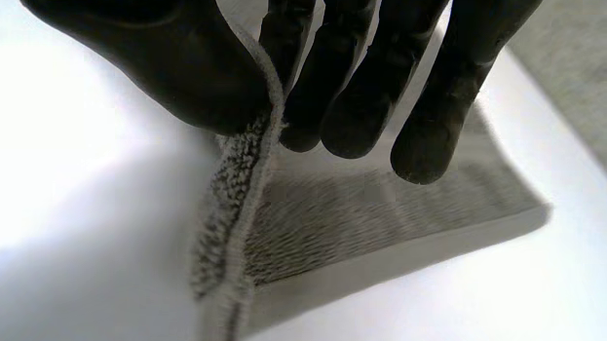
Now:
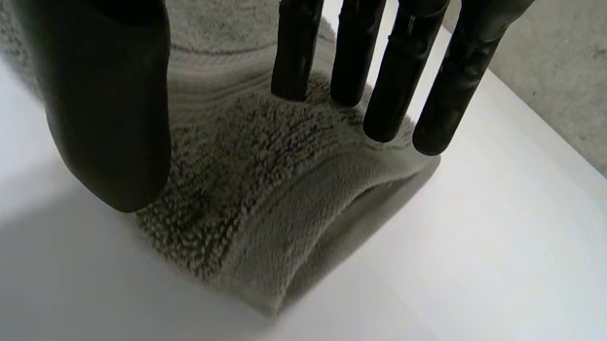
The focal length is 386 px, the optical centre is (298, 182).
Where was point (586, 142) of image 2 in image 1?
out of view
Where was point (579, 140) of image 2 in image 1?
out of view
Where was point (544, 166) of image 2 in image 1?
out of view
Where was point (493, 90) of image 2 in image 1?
[601, 196]
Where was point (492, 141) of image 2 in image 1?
[586, 261]
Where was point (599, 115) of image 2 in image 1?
out of view
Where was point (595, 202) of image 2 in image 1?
out of view
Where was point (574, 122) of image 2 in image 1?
out of view
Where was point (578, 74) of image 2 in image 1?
out of view
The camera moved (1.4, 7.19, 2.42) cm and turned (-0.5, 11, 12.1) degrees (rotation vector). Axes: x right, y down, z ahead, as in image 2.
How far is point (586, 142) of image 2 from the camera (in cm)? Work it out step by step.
In image 1: out of view, so can't triangulate
Estimated depth: about 56.4 cm
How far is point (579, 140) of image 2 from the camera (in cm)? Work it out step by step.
In image 1: out of view, so can't triangulate
Estimated depth: about 56.8 cm
